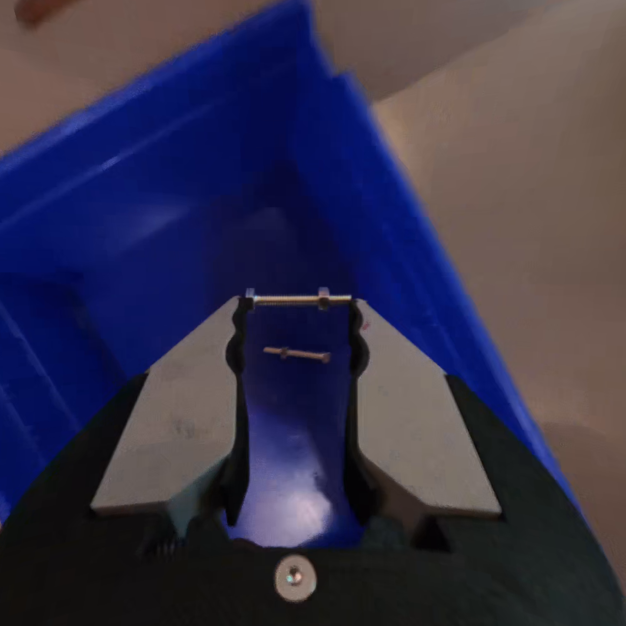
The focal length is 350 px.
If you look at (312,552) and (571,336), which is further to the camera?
(571,336)

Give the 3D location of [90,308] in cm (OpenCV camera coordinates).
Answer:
(-15.7, -0.2, 23.8)

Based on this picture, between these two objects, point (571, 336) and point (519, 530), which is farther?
point (571, 336)

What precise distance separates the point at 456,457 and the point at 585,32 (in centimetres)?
32.5

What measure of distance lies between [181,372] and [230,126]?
0.490 feet

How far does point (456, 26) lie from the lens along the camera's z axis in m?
0.255

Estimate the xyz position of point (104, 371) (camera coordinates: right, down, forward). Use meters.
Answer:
(-0.146, 0.042, 0.235)

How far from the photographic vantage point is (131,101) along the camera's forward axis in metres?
0.144

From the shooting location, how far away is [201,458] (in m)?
0.068

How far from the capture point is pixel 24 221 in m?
0.166

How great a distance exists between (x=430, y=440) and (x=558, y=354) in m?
0.233

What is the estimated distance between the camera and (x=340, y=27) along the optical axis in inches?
9.88

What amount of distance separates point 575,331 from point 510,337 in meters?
0.046

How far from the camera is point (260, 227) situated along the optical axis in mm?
245

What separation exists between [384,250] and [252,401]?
0.136 m

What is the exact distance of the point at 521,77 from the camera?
25.6 cm

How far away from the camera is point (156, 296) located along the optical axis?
24.0 cm

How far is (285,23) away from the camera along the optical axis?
0.491ft

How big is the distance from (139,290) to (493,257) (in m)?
0.248

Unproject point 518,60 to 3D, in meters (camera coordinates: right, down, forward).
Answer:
(0.138, -0.169, 0.256)
